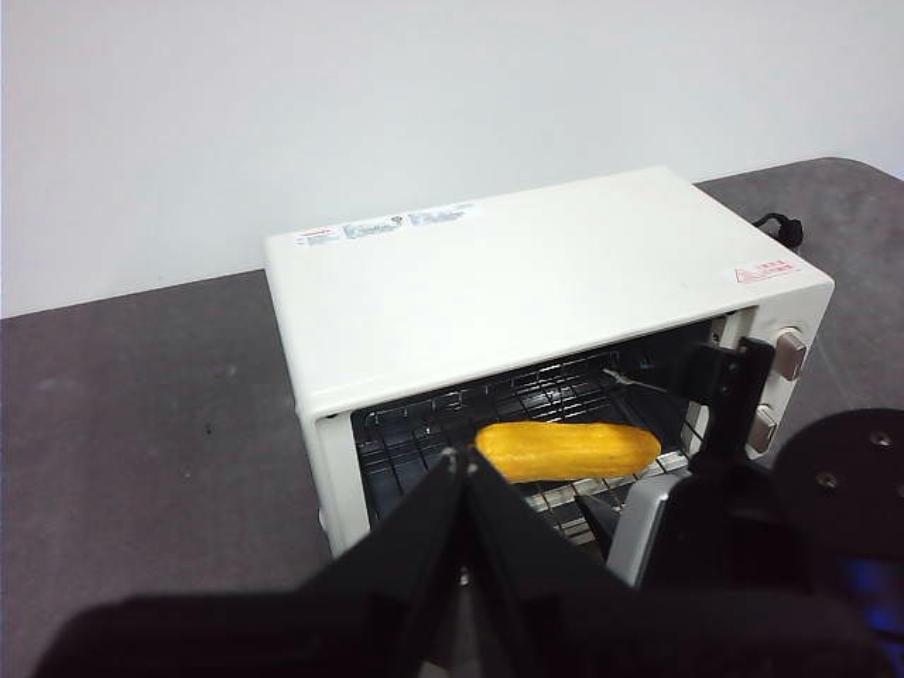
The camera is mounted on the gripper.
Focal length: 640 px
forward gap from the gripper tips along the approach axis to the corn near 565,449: 0.27 metres
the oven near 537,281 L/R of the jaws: right
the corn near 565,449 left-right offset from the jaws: right 0.07 metres
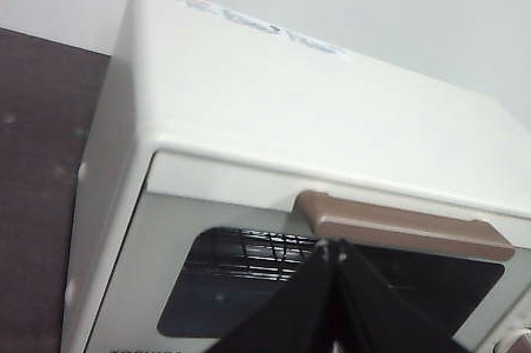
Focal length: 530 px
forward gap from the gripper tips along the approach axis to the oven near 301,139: 0.16 metres
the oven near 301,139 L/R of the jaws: left
